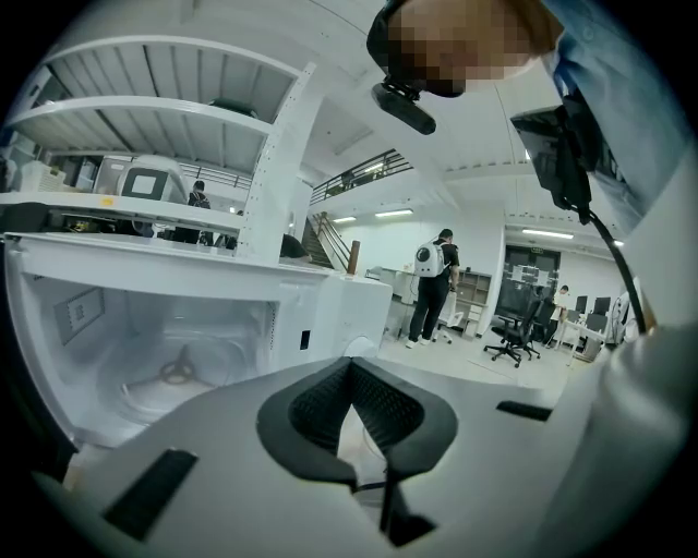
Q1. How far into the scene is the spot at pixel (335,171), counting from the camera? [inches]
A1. 191 in

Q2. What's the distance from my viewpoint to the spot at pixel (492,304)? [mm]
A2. 2886 mm

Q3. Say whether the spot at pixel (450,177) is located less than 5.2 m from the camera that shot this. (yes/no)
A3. yes

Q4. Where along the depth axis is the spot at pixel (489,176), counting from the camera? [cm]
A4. 174 cm

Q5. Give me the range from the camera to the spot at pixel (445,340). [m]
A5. 2.38 m

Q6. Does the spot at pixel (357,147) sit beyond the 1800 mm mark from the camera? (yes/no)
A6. yes

